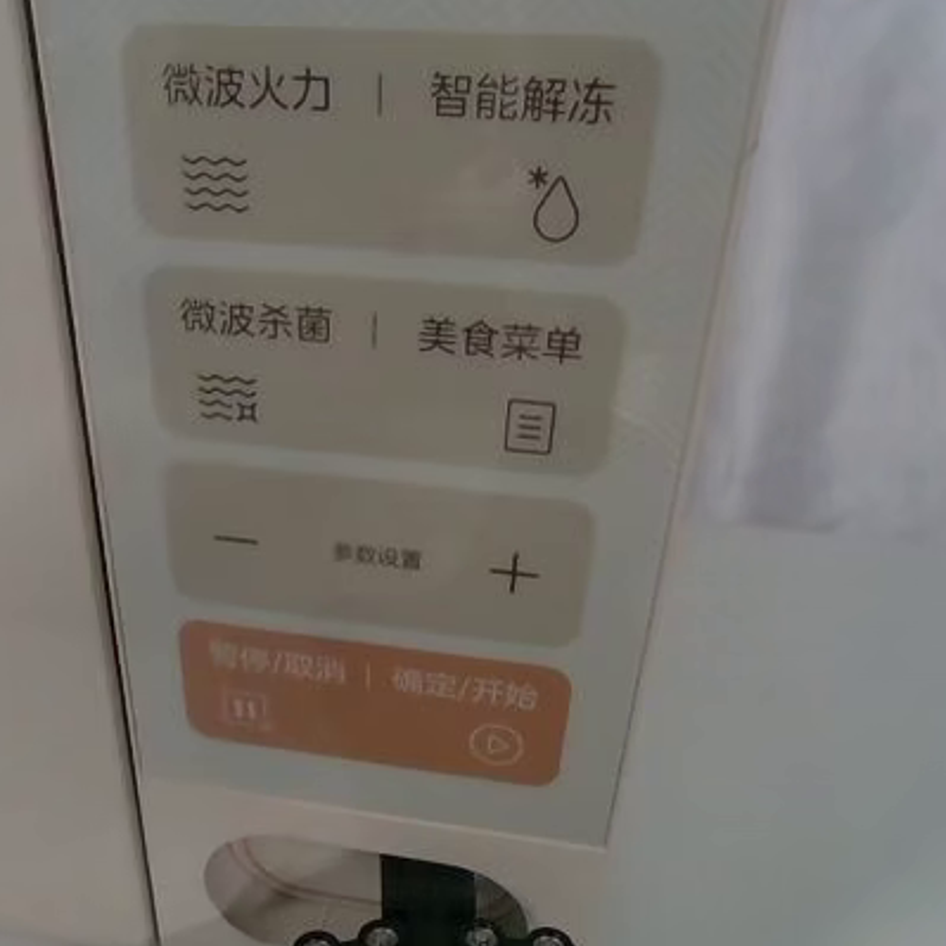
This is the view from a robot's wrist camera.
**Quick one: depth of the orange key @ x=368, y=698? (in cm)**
14.1 cm

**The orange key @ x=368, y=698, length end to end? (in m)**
0.059 m

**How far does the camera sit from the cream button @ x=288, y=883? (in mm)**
167 mm

